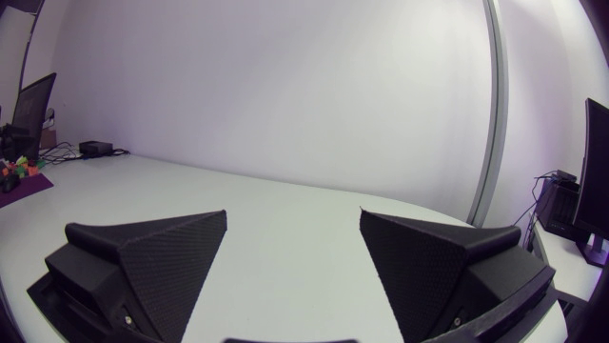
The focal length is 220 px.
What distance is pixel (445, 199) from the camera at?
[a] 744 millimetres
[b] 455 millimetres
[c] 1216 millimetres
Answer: [a] 744 millimetres
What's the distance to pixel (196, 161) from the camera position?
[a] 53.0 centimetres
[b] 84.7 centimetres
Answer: [b] 84.7 centimetres
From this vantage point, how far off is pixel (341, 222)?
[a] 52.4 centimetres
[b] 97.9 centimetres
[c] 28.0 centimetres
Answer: [a] 52.4 centimetres
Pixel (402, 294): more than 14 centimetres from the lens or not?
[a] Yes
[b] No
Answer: [b] No
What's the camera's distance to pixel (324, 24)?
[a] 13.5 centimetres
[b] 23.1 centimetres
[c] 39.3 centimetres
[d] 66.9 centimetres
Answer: [d] 66.9 centimetres
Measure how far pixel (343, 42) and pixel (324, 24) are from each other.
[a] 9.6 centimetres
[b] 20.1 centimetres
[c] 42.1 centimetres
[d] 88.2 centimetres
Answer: [a] 9.6 centimetres
